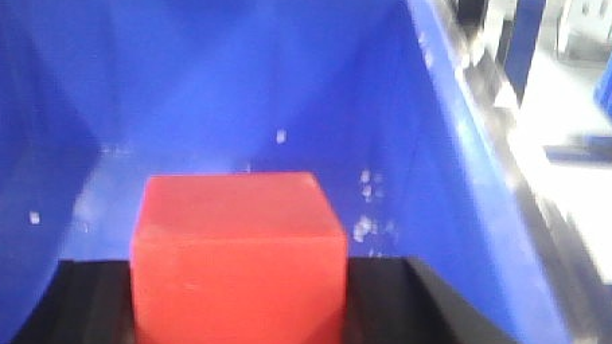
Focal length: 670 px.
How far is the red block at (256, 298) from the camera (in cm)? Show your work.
Real size ≈ 3.3 cm
Edges: (134, 302), (343, 296)
Apparent size = sqrt((343 - 134)^2 + (302 - 296)^2) = 209 px
Depth = focal length * real size / apparent size = 670 * 3.3 / 209 = 10.6 cm
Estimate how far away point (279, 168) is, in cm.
59.3
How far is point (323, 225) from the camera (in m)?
0.108
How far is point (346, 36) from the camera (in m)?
0.524
